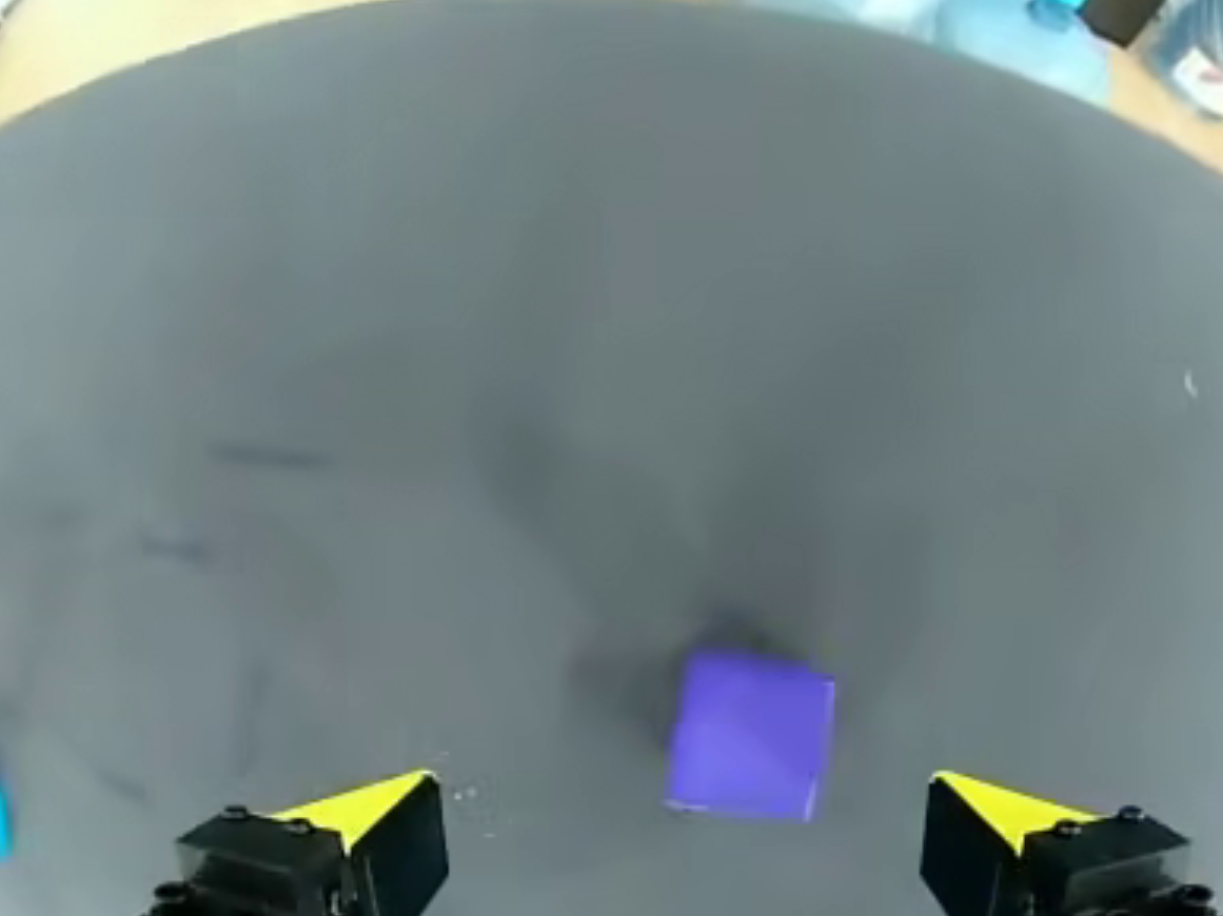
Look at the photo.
the purple cube physical width (mm) ... 31
